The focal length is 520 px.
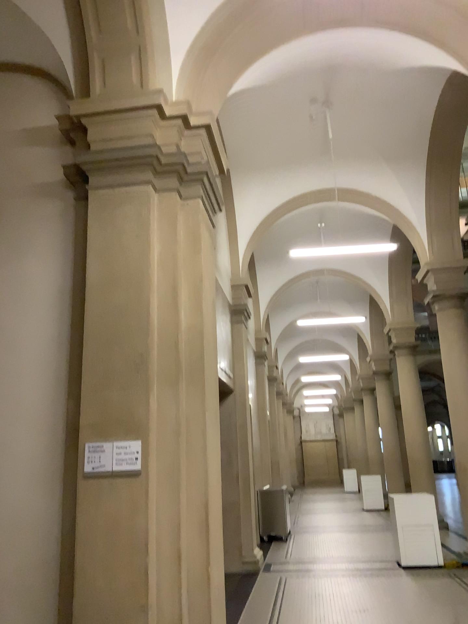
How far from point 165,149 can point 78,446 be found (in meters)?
2.60

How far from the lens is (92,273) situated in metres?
4.25

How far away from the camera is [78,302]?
14.8 ft

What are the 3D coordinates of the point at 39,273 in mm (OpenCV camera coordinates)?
(-1738, -330, 4621)

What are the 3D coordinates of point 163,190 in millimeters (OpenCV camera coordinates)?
(-619, -1038, 4504)

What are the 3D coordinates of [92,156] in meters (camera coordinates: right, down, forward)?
(-1.23, -1.33, 4.50)

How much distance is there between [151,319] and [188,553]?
1768 mm

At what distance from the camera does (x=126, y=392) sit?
12.9 feet

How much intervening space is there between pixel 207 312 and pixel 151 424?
1.21 m

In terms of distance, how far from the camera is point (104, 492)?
3762 millimetres

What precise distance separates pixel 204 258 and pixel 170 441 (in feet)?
5.62

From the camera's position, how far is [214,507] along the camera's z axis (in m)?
4.02

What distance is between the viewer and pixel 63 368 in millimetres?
4371

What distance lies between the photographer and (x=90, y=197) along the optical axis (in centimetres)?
446

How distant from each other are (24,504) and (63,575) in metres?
0.67

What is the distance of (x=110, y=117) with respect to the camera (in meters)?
4.61

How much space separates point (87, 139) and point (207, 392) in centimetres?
246

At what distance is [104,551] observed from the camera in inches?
144
